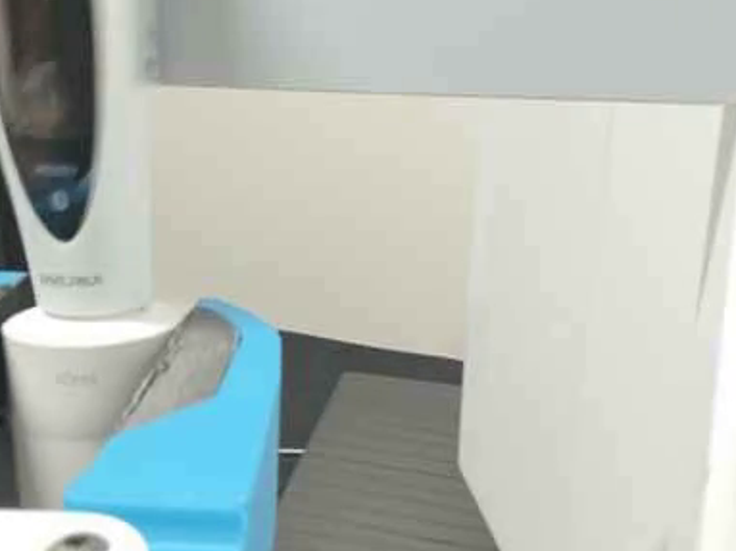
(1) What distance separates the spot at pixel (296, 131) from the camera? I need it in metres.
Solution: 0.973m
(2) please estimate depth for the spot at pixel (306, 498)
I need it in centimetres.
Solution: 58.3cm
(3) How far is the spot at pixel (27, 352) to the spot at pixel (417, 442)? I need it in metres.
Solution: 0.549m
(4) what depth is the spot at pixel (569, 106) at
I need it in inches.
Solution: 13.6in
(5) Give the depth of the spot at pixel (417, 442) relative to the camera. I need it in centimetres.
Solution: 64.6cm
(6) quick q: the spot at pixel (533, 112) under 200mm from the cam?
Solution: nope
